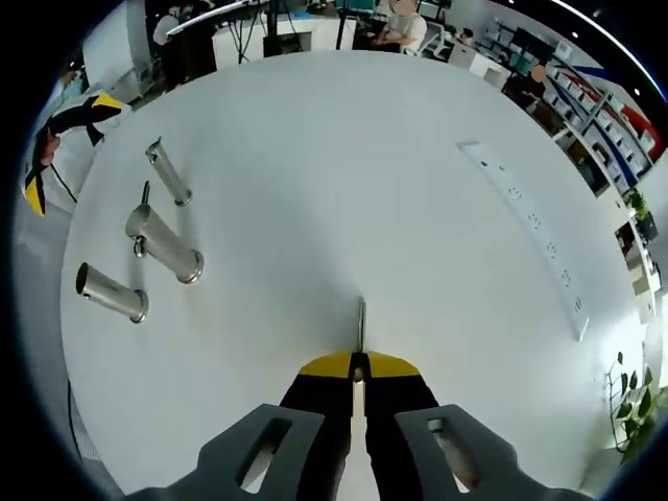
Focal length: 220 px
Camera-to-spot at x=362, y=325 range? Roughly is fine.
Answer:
13 centimetres.
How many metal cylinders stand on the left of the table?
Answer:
There are three metal cylinders.
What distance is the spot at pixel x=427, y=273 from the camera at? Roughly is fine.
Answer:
15 centimetres.
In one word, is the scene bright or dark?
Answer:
Bright
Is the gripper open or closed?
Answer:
Closed on a thin metal pin
